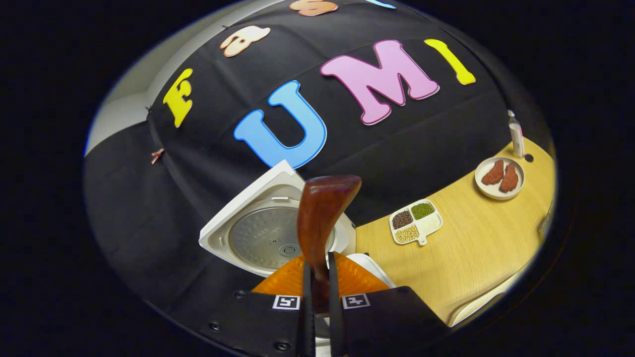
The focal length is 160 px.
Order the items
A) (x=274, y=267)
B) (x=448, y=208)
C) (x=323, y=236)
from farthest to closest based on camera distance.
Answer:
1. (x=448, y=208)
2. (x=274, y=267)
3. (x=323, y=236)

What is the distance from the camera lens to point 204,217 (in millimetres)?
691

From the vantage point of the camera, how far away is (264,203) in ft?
0.696

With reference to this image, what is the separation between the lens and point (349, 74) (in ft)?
1.344

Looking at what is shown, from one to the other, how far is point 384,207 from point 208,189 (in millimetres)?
834

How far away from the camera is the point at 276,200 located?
0.699ft

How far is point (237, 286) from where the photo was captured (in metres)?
0.644

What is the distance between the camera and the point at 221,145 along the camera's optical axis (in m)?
0.586

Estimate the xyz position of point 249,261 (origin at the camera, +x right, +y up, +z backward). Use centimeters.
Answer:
(-12.6, -16.6, -24.2)

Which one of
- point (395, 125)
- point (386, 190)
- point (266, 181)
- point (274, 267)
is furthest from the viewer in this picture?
point (386, 190)

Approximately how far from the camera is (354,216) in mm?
677

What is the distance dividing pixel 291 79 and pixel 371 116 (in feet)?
1.060

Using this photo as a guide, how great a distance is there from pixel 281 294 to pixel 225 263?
98.3 cm

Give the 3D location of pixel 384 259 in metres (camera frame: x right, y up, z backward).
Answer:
(0.194, -0.256, -0.384)

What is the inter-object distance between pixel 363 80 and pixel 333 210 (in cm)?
53.8

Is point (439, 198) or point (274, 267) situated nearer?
point (274, 267)

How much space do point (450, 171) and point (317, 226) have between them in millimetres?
680

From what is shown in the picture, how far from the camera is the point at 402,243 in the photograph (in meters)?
0.384

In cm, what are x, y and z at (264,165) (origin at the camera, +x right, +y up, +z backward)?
(-21.6, 7.6, -62.1)

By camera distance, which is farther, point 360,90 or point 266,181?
point 360,90

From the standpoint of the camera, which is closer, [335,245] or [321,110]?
[335,245]

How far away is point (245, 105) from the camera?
0.522 meters

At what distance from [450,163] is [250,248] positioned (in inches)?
28.46
